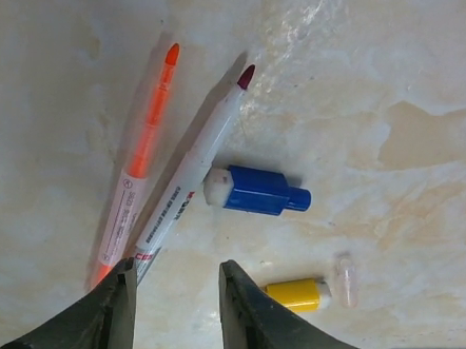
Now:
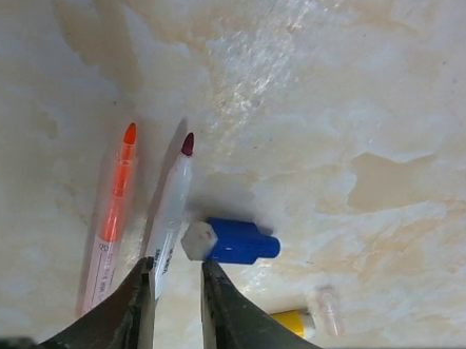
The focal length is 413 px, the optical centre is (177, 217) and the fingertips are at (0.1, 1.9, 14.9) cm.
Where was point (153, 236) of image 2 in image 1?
[181, 175]
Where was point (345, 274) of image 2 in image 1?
[365, 240]
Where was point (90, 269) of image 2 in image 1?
[109, 215]
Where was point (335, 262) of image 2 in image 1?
[358, 225]
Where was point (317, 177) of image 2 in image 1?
[352, 126]
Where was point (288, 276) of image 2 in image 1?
[309, 238]
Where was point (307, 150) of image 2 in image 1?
[346, 93]
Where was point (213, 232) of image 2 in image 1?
[230, 178]
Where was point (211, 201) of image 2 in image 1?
[240, 145]
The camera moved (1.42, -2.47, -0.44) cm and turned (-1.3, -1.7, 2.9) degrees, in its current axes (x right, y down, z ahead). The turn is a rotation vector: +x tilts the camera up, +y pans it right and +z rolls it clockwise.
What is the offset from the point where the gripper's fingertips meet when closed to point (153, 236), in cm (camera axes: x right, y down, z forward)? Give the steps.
Same point in image 1: (181, 175)
Lens distortion: small
With the camera's turn undone = (181, 175) rotated by (1.3, 1.7, -2.9) degrees = (191, 165)
Disparity in y = 165 - 236 = -71 px
Pixels from centre = 165 - 217 = -52 px
Depth = (focal length × move down - pixels from centre × move ahead) / disparity = (413 × (-2.47) - (-52) × (-0.44)) / (-71) = (-1020.11 - 22.88) / (-71) = -1042.99 / (-71) = 14.7 cm
Right of the camera = (x - centre x) × depth / focal length = (153 - 177) × 14.7 / 413 = -0.9 cm
Down from the camera = (y - centre y) × depth / focal length = (236 - 217) × 14.7 / 413 = 0.7 cm
Offset = (right, down, depth) - fingertips = (-0.9, 0.7, 14.7) - (0.1, 1.9, 14.9) = (-1.0, -1.2, -0.2) cm
Would the fingertips close on that exact spot? maybe
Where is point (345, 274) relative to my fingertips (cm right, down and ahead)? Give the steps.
Same point in image 1: (365, 240)
Lens distortion: small
With the camera's turn undone = (365, 240) rotated by (1.3, 1.7, -2.9) degrees = (381, 221)
Disparity in y = 221 - 274 = -53 px
Pixels from centre = 221 - 217 = 4 px
Depth = (focal length × move down - pixels from centre × move ahead) / disparity = (413 × (-2.47) - 4 × (-0.44)) / (-53) = (-1020.11 - (-1.76)) / (-53) = -1018.35 / (-53) = 19.2 cm
Right of the camera = (x - centre x) × depth / focal length = (345 - 177) × 19.2 / 413 = 7.8 cm
Down from the camera = (y - centre y) × depth / focal length = (274 - 217) × 19.2 / 413 = 2.6 cm
Offset = (right, down, depth) - fingertips = (7.8, 2.6, 19.2) - (0.1, 1.9, 14.9) = (7.7, 0.7, 4.3) cm
Would the fingertips close on that exact spot? no
